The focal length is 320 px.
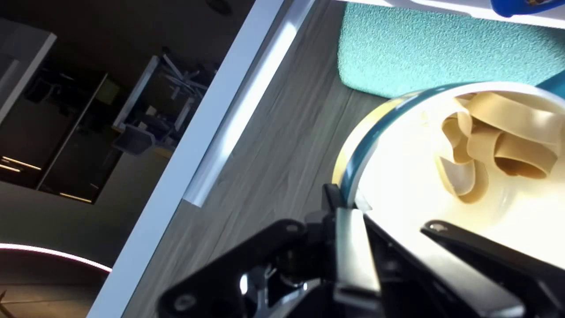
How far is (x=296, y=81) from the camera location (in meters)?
0.948

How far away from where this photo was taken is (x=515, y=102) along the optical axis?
5.78 inches

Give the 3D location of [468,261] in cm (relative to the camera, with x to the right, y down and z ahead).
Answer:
(6.3, 3.5, 11.1)

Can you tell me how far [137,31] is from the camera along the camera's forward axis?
10.506ft

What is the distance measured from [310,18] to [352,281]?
3.431 feet

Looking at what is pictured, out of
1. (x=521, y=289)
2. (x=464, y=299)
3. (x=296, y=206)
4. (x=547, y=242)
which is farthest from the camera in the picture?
(x=296, y=206)

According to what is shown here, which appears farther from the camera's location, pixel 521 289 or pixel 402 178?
pixel 402 178

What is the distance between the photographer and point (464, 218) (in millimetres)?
184

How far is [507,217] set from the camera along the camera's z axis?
0.177m

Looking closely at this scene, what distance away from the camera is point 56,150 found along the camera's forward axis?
4.523 metres

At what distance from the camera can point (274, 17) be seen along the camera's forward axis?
1.048 meters

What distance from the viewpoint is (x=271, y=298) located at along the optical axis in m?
0.102

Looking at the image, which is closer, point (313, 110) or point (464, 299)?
point (464, 299)

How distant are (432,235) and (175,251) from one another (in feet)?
2.872

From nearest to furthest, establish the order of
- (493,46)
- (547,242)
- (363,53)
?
(547,242), (493,46), (363,53)

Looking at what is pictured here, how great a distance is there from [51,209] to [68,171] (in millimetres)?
1144

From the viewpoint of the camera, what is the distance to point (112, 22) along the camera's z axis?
3.313 meters

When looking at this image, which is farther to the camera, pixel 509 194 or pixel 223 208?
pixel 223 208

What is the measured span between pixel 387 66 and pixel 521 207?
0.612 meters

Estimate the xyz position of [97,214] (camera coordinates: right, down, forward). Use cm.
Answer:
(-181.4, 52.2, 315.4)

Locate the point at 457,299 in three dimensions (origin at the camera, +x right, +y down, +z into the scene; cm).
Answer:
(4.2, 3.3, 7.8)

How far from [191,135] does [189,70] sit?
101.02 inches

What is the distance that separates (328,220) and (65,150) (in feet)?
17.247
